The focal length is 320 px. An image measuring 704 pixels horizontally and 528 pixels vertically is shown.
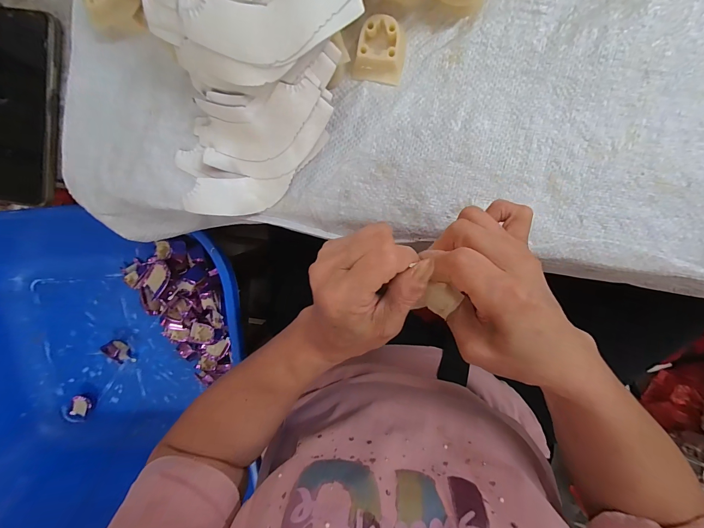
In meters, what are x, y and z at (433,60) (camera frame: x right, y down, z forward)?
(0.064, -0.158, 0.247)

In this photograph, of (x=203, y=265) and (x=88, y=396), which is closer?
(x=203, y=265)

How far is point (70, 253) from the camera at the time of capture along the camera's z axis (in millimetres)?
521

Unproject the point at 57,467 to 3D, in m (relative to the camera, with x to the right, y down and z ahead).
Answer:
(-0.550, 0.380, 0.594)

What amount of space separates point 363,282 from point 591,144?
21.2cm

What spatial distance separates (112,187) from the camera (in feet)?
0.93

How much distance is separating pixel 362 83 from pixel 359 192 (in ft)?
0.28

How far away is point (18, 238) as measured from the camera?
481 mm

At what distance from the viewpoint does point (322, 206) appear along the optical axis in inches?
10.60

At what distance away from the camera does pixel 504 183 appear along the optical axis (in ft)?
0.83

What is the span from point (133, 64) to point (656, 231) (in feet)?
1.45

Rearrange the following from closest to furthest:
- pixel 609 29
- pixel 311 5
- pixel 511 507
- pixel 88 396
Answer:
pixel 311 5, pixel 511 507, pixel 609 29, pixel 88 396

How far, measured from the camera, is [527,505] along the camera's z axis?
8.28 inches

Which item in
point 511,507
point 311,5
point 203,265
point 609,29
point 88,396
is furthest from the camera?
point 88,396

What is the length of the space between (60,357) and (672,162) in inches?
36.43

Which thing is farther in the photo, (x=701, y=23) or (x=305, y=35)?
(x=701, y=23)

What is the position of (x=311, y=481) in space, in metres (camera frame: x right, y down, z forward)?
(-0.027, 0.147, 0.215)

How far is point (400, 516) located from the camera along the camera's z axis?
0.21 m

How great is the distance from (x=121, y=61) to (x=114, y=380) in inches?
22.79

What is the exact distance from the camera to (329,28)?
18.8 centimetres

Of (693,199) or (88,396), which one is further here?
(88,396)

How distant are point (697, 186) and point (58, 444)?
38.59 inches

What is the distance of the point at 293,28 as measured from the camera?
0.626 feet
